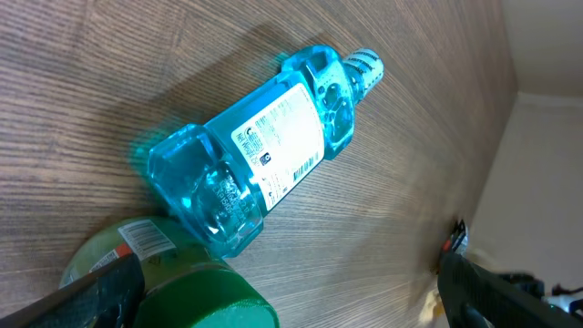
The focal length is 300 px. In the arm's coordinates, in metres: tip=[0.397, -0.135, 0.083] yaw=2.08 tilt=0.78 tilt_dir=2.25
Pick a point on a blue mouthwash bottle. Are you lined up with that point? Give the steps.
Blue mouthwash bottle: at (230, 164)
Going straight down, the gripper lands at: (193, 202)
Offset right in the image ≈ 0.020 m
Offset up in the image ≈ 0.014 m
Image right, in the arm's axes = (cos(yaw), sin(yaw)) = (cos(2.08), sin(2.08)) = (-0.487, 0.873)
Image up, in the arm's axes = (-sin(yaw), cos(yaw)) = (-0.873, -0.487)
Move = offset right · image right + offset up · image up = 0.020 · (-0.487, 0.873) + 0.014 · (-0.873, -0.487) = (-0.022, 0.011) m
Goal = tip + move = (0.397, -0.135) + (-0.022, 0.011) = (0.375, -0.124) m
Distance to move = √((-0.022)² + 0.011²) = 0.025 m
Lined up (within 0.02 m)? 0.025 ≥ 0.02, so no
